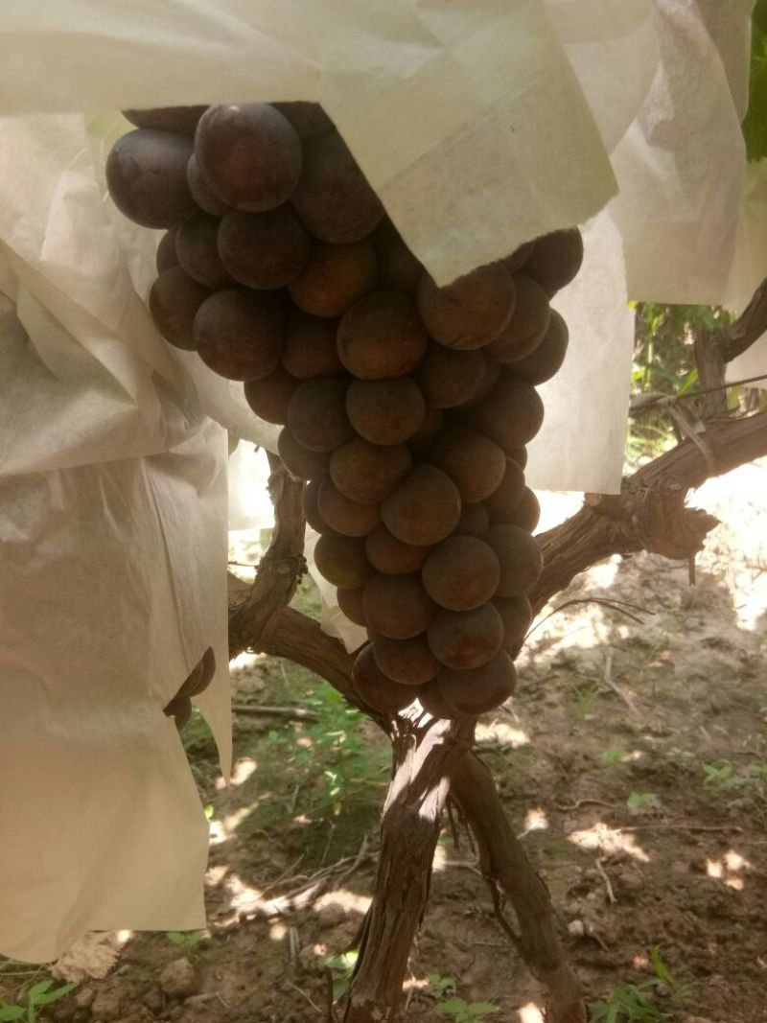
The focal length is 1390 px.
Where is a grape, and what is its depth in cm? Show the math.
Pixel: (335, 193)
Edge pixels: (316, 138), (351, 241)
Apparent size = √((351 - 316)² + (241 - 138)²) = 109 px
Physical size ≈ 2.4 cm
Depth = focal length · physical size / apparent size = 1390 · 2.4 / 109 = 30.6 cm
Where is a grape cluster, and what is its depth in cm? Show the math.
Pixel: (362, 380)
Edge pixels: (214, 108), (510, 691)
Apparent size = √((510 - 214)² + (691 - 108)²) = 654 px
Physical size ≈ 15.7 cm
Depth = focal length · physical size / apparent size = 1390 · 15.7 / 654 = 33.4 cm
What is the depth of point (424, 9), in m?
0.288
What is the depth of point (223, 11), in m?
0.295
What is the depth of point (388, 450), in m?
0.337
